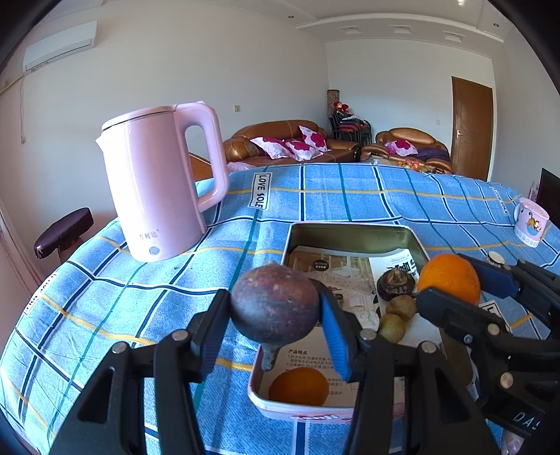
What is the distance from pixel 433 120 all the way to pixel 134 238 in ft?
14.67

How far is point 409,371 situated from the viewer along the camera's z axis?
58mm

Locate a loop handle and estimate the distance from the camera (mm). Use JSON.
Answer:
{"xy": [217, 153], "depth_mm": 284}

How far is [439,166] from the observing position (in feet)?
7.58

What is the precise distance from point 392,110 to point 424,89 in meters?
0.85

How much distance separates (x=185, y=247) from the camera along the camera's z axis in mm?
300

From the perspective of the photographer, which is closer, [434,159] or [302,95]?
[434,159]

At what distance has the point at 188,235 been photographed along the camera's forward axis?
302mm

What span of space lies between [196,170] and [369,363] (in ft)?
3.72

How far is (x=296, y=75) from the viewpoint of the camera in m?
2.86

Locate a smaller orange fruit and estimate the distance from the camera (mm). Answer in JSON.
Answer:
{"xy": [299, 385], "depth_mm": 109}

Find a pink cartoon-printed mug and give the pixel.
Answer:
[530, 222]

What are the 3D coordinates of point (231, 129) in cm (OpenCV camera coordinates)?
(-52.8, -138.0, 240.9)

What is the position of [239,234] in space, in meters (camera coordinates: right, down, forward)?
(-0.051, -0.008, 0.319)

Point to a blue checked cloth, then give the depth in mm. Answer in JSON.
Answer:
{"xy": [350, 196], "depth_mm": 369}

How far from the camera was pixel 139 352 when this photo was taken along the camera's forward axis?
0.06 metres

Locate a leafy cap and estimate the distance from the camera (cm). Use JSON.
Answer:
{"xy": [397, 282], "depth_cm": 18.0}

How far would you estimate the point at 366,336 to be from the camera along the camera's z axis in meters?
0.07

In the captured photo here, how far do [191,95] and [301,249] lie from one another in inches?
95.92

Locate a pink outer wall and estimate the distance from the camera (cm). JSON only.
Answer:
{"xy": [327, 415], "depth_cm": 8.6}

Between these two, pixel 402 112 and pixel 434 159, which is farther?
pixel 402 112

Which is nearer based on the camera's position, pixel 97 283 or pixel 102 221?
pixel 97 283

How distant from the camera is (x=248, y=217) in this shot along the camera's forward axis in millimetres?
346
